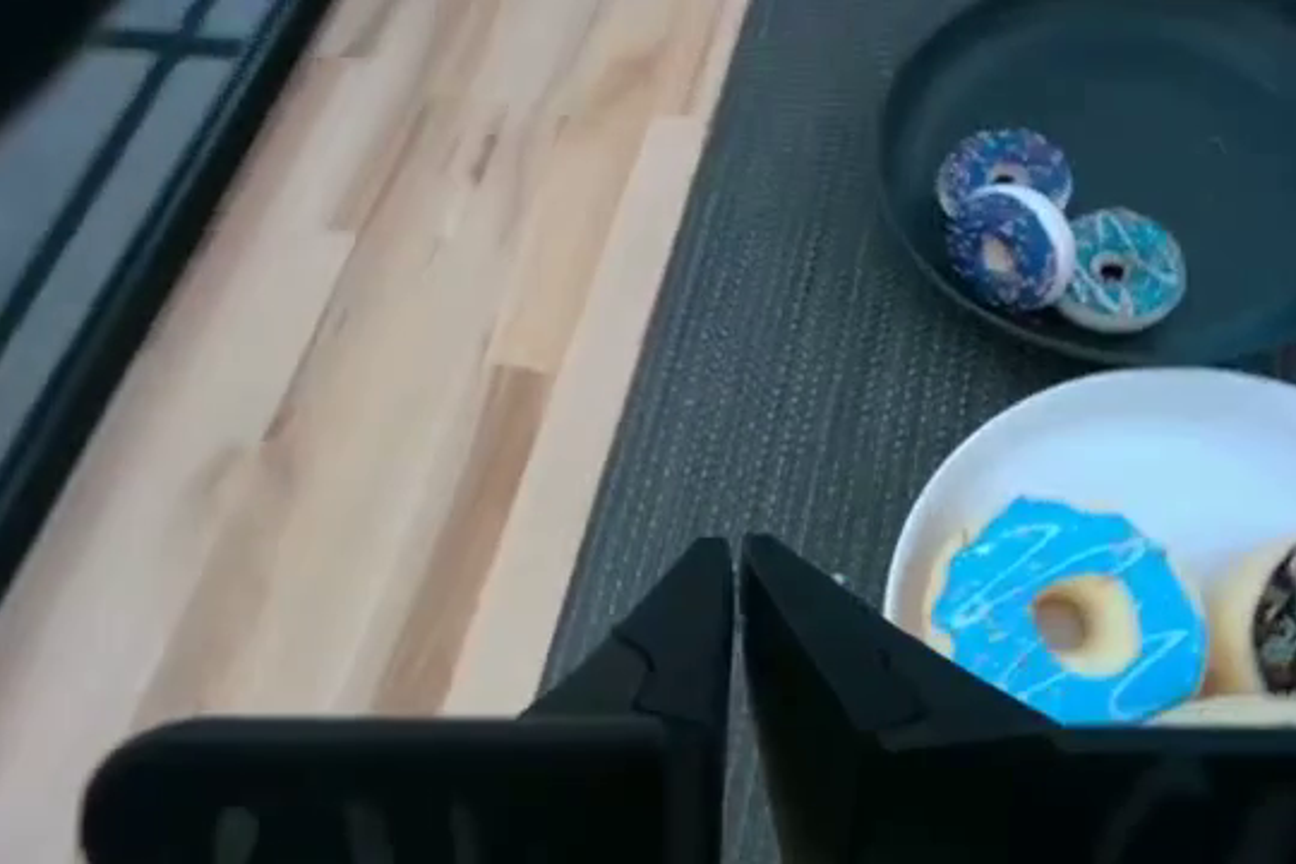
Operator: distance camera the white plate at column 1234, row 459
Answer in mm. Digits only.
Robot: 266
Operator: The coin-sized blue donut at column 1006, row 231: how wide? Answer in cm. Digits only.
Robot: 4.6
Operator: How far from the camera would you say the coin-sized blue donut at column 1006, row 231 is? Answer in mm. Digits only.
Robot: 277
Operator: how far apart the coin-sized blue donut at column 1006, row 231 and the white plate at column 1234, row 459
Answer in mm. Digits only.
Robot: 111
